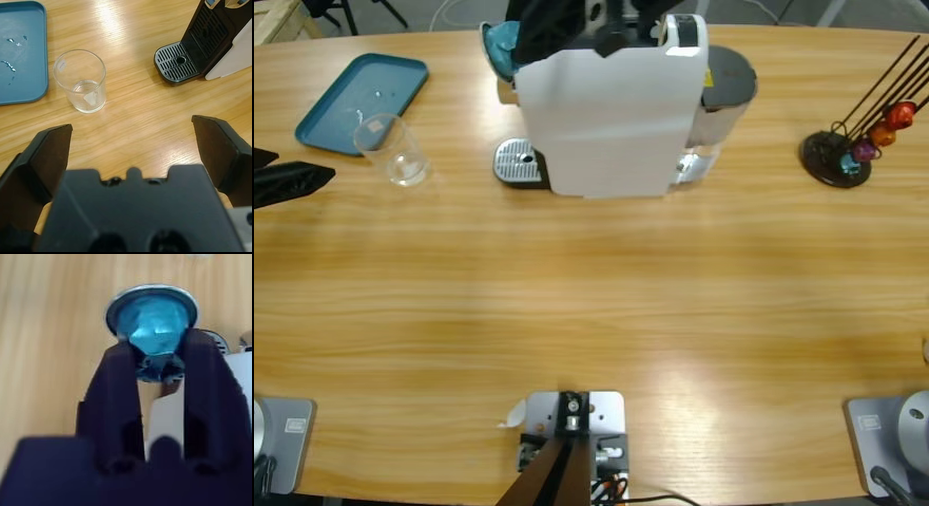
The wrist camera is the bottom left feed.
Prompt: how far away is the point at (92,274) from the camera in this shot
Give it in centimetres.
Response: roughly 42.4 centimetres

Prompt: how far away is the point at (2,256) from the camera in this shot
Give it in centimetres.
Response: roughly 40.6 centimetres

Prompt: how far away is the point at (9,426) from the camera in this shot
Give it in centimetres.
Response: roughly 37.9 centimetres

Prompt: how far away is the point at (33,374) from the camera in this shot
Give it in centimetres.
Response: roughly 39.2 centimetres

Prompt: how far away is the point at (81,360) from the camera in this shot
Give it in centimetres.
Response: roughly 40.5 centimetres

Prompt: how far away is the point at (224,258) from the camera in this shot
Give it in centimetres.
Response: roughly 46.9 centimetres

